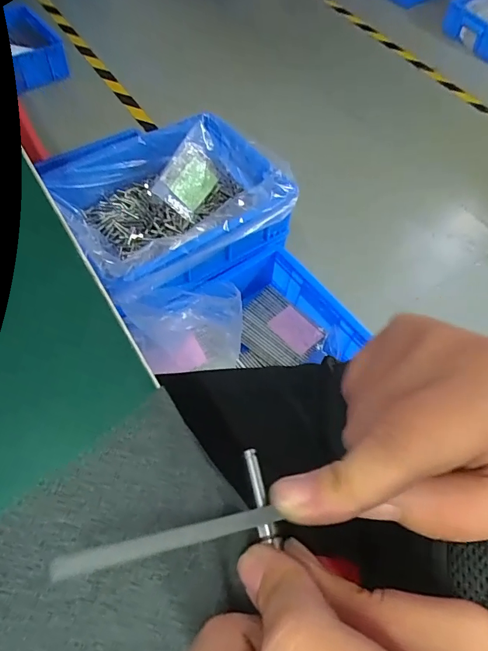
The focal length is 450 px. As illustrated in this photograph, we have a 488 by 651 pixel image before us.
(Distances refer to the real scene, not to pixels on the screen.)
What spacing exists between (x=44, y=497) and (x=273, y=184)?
2.410 feet

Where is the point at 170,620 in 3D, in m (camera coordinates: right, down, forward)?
(-0.021, 0.084, 0.127)

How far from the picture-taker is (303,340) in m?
0.85

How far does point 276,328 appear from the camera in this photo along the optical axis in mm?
868

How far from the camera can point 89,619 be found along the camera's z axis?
126 mm

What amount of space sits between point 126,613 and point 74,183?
0.80 meters

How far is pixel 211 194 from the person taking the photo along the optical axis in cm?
87.8

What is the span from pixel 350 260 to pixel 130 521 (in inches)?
57.64

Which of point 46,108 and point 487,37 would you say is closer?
point 46,108

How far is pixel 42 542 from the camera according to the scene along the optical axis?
0.440 feet

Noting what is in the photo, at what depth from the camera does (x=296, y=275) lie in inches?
33.92

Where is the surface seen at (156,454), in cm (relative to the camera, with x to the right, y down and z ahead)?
(-2.9, 4.3, 14.9)

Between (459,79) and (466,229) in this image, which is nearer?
(466,229)

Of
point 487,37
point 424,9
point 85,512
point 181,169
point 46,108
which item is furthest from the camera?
point 424,9

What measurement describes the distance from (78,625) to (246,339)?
0.74m

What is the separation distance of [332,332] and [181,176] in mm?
410

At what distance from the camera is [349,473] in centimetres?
13.2

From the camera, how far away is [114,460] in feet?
0.48

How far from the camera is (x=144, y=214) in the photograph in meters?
0.85

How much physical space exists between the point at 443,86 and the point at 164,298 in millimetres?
1433

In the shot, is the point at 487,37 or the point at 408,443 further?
the point at 487,37

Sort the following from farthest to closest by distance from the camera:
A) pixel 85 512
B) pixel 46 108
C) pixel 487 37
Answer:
1. pixel 487 37
2. pixel 46 108
3. pixel 85 512

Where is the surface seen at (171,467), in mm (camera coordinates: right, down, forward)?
(-24, 47, 147)
